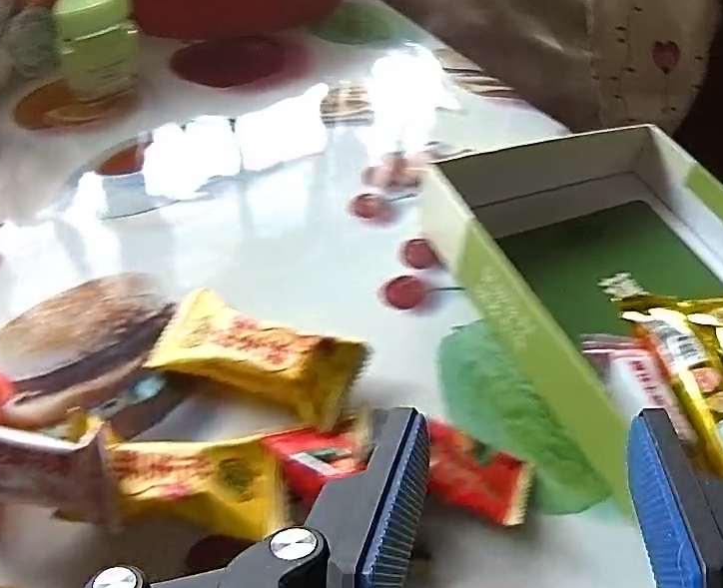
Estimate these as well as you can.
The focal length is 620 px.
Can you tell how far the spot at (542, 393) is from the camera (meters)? 0.230
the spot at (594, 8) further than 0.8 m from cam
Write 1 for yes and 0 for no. 0
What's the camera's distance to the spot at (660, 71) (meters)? 0.617
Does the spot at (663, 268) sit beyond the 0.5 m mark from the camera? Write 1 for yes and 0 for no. 0
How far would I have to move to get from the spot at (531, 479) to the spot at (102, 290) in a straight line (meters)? 0.196
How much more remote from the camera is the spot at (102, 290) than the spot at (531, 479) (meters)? 0.047
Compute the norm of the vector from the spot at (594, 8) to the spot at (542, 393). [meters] 0.528
